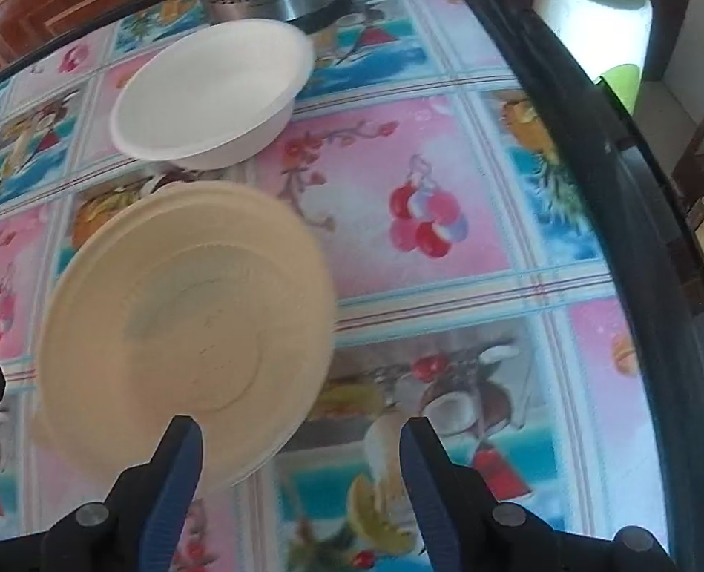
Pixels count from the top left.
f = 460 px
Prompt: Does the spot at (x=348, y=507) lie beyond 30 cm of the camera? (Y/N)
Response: N.

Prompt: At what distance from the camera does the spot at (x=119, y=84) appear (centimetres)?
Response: 33.6 cm.

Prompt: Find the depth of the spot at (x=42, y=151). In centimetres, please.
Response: 31.9 cm.

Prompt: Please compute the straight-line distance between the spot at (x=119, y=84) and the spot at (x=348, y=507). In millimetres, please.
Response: 373 mm.

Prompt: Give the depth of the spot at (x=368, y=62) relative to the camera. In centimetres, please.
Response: 29.2 cm.

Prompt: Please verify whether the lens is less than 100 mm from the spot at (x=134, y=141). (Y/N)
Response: N.

